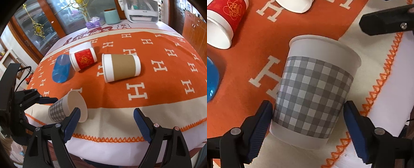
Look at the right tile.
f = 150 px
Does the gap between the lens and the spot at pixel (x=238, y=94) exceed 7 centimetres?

Yes

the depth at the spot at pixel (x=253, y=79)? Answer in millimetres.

~180 millimetres

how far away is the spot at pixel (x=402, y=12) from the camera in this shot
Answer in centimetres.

~7.5 centimetres

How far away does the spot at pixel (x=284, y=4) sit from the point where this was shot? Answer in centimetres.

~20.1 centimetres

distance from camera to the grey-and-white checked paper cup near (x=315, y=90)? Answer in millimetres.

~107 millimetres

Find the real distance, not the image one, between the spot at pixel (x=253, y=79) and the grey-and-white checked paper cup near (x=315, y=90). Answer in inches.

~4.2 inches

